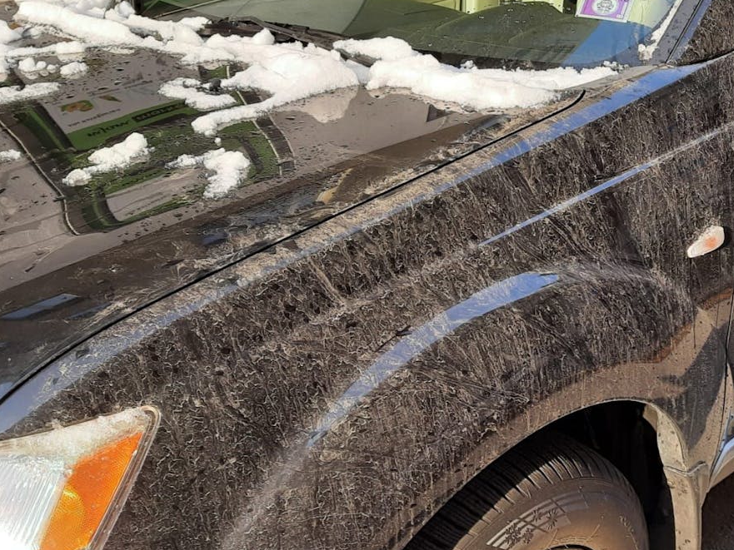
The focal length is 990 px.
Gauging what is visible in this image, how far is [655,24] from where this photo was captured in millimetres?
1883

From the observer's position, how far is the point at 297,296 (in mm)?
1299

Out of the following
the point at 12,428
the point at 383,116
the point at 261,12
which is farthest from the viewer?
the point at 261,12

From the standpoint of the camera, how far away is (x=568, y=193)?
1573mm

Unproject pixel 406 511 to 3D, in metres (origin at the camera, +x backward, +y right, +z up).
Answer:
(-1.33, 0.05, -0.32)

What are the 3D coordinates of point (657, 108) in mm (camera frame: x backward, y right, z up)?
(-1704, 512, 294)

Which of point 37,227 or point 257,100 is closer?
point 37,227

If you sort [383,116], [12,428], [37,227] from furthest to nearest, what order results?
[383,116], [37,227], [12,428]

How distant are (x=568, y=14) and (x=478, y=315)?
38.8 inches

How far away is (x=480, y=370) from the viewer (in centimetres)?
139

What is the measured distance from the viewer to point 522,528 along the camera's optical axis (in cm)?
152

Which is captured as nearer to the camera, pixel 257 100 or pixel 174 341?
pixel 174 341

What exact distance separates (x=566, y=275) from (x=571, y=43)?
64 centimetres

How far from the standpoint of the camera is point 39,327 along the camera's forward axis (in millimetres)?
1218

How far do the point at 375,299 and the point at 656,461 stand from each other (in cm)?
86

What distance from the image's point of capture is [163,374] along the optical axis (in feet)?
3.92

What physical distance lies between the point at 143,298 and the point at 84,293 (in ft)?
0.26

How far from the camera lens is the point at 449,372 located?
4.46 ft

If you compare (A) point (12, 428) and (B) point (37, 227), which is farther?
(B) point (37, 227)

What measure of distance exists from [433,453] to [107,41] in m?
1.42

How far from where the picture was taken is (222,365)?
4.03ft

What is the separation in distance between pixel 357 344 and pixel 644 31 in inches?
38.8

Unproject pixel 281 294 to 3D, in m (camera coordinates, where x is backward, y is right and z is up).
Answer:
(-1.29, -0.11, -0.03)
